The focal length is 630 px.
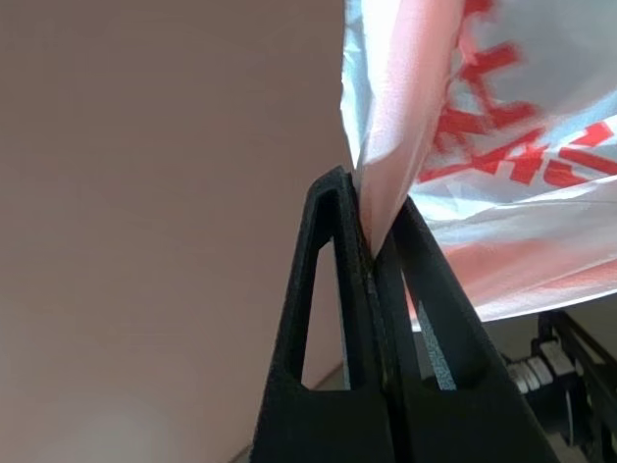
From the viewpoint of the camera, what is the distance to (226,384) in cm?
90.0

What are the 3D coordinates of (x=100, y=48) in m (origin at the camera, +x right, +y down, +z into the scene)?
(-0.233, -0.205, 0.706)

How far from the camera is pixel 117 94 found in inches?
28.62

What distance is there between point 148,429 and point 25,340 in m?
0.215

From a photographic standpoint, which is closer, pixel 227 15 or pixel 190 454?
pixel 227 15

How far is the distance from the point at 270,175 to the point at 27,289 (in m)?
0.349

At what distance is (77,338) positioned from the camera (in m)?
0.853

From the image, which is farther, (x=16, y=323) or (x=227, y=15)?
(x=16, y=323)

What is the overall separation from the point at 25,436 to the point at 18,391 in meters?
0.076

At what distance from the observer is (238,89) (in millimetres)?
733

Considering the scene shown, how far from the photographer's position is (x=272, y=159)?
2.527 feet

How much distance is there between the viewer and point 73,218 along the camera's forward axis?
2.571ft

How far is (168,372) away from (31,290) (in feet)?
0.694

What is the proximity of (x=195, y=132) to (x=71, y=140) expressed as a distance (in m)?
0.146

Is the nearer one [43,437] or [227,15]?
[227,15]

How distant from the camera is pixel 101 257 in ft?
2.648

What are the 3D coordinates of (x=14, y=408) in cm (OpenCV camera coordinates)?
(-41.2, 24.8, 89.1)

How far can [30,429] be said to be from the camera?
90.6cm

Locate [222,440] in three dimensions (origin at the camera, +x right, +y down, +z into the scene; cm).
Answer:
(-12.7, 30.8, 93.9)

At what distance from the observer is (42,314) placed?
2.737 ft

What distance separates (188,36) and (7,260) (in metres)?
0.367
